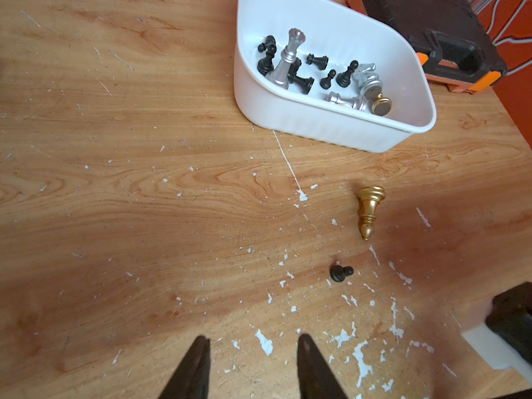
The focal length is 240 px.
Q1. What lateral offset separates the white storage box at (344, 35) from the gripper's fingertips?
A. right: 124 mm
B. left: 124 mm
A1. A

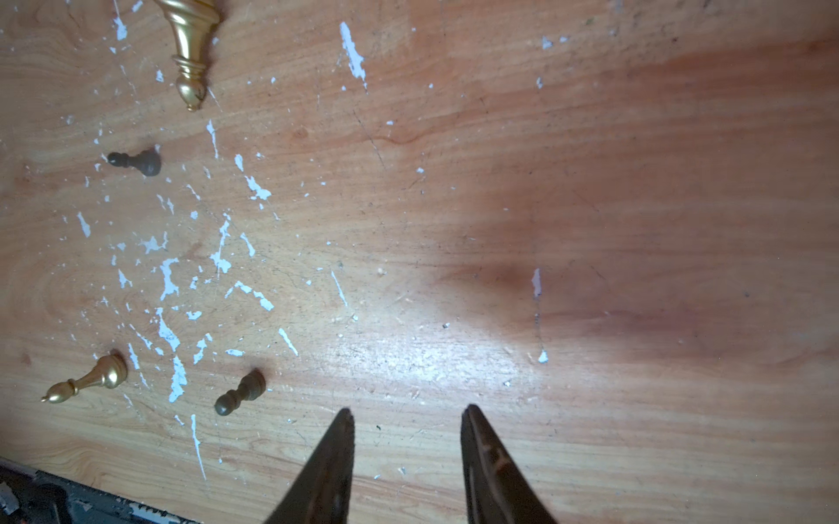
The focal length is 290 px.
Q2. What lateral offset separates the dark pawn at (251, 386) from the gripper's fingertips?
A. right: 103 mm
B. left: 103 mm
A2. B

